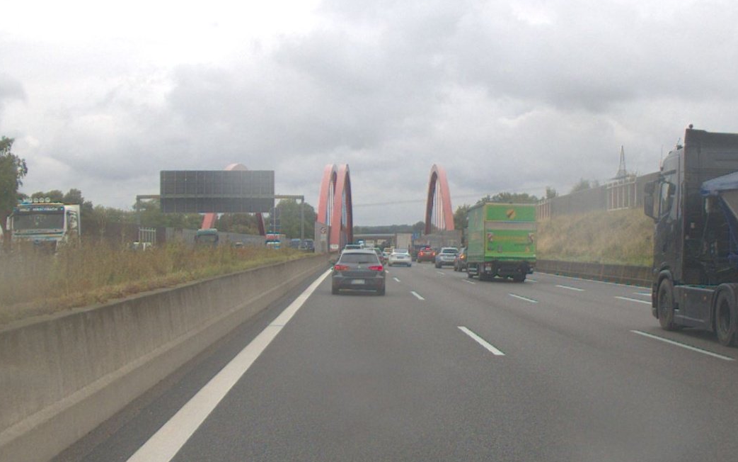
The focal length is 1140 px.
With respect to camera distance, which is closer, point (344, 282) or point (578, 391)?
point (578, 391)

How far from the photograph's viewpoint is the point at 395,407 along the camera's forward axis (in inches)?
435

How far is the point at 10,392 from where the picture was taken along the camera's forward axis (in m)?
7.32

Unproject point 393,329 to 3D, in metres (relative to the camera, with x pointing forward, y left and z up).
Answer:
(21.93, -0.48, -1.80)

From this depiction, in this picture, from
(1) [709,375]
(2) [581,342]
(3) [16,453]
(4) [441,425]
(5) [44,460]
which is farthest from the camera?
(2) [581,342]

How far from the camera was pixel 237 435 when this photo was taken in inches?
364

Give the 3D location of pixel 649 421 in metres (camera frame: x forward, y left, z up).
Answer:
(10.47, -2.57, -1.66)

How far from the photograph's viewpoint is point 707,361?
16.6 m

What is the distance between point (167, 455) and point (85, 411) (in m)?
1.05

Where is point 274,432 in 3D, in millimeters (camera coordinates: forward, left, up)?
(9423, 774, -1581)

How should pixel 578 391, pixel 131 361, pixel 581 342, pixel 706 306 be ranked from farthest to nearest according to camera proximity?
1. pixel 706 306
2. pixel 581 342
3. pixel 578 391
4. pixel 131 361

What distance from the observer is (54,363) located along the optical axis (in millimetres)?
8543

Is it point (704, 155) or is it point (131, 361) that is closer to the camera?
point (131, 361)

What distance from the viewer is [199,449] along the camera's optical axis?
872 cm

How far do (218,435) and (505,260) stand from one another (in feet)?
151

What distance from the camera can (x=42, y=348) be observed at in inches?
324

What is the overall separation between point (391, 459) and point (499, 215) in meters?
46.8

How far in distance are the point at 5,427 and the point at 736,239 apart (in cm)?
1711

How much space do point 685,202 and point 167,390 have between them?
13991 millimetres

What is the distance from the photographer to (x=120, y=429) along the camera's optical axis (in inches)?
371

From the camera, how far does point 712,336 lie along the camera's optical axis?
2175cm

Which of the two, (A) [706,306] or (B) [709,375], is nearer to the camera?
(B) [709,375]

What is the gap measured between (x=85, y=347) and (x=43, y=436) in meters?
1.72
